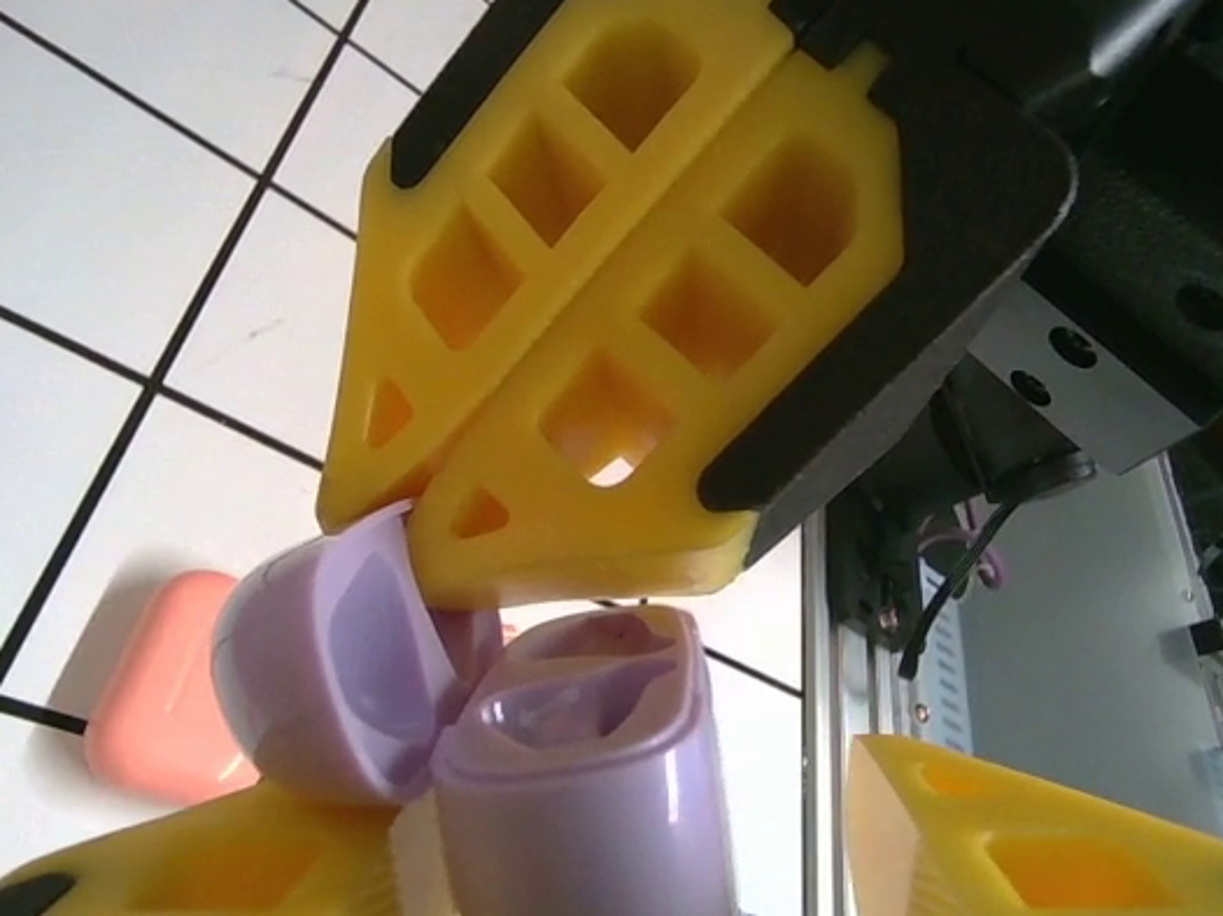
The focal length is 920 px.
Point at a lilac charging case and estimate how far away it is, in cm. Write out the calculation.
Position in the image: (590, 812)
Endpoints: (441, 830), (726, 794)
Span in the image = sqrt((726 - 441)^2 + (830 - 794)^2) = 287 px
True span: about 2.1 cm
Distance from the camera = focal length * true span / span in the image = 920 * 2.1 / 287 = 6.7 cm
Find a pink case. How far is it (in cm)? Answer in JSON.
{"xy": [147, 681], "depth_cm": 23.0}
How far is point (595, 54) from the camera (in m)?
0.084
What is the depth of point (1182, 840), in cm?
6.8
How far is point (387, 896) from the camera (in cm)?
6.7
